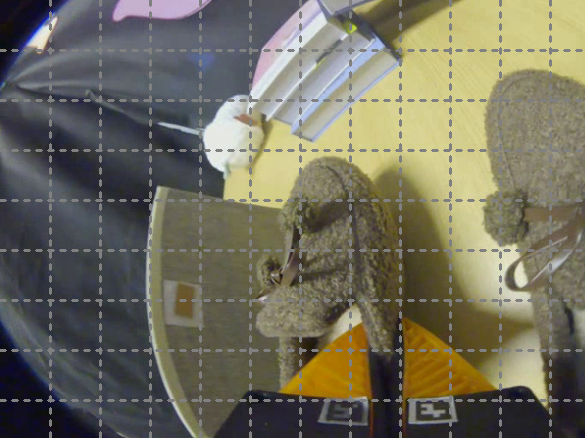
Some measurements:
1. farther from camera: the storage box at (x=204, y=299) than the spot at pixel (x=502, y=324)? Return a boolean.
True
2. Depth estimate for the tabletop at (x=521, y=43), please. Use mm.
126
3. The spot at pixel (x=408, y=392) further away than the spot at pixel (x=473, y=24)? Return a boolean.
False
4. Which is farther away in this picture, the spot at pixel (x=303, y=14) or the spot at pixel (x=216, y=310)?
spot at pixel (x=303, y=14)
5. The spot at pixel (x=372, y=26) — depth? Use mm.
316
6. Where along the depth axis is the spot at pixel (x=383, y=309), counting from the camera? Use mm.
114
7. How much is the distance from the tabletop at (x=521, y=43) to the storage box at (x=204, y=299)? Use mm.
351
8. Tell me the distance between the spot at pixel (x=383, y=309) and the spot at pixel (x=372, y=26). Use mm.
433
